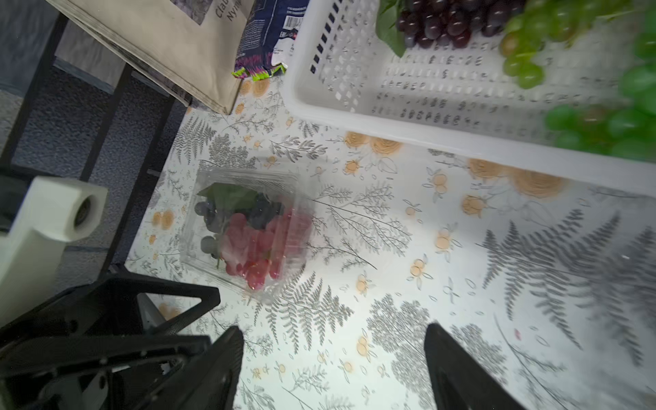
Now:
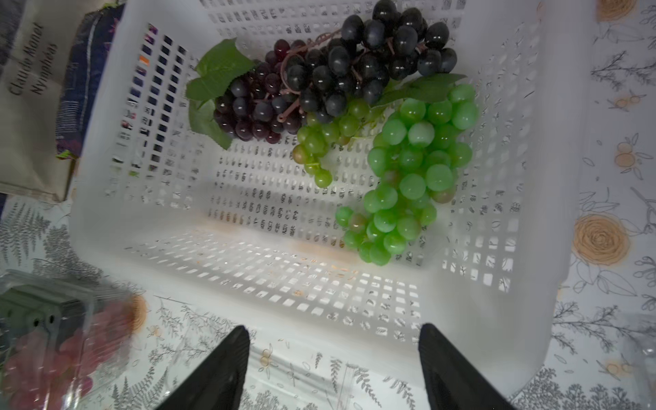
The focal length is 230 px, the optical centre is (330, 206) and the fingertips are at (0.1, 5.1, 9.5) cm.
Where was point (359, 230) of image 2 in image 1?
[595, 125]
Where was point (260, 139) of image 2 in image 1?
[440, 45]
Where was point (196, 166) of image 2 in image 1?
[366, 73]
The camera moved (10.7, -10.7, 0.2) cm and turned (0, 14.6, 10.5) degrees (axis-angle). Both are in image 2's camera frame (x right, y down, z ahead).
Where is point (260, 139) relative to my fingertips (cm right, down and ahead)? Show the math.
Match in image 1: (440, 45)
Lens distortion: small
Corrected for the turn = (440, 45) rotated by (0, -14.6, -10.5) degrees = (347, 45)
Disparity in y = 45 − 139 = -94 px
Pixels from centre = 45 − 206 = -161 px
Depth = (focal length × move down − pixels from centre × move ahead) ÷ disparity = (230 × (-10.7) − (-161) × 0.2) ÷ (-94) = (-2461 − (-32.2)) ÷ (-94) = -2428.8 ÷ (-94) = 25.8 cm
Right of the camera ≈ -7.9 cm
Down from the camera ≈ -7.1 cm
From the fingertips = (right, down, depth) − fingertips = (-7.9, -7.1, 25.8) − (0.1, 5.1, 9.5) = (-8.0, -12.2, 16.3) cm
If I closed now, would that point be between the fingertips? no
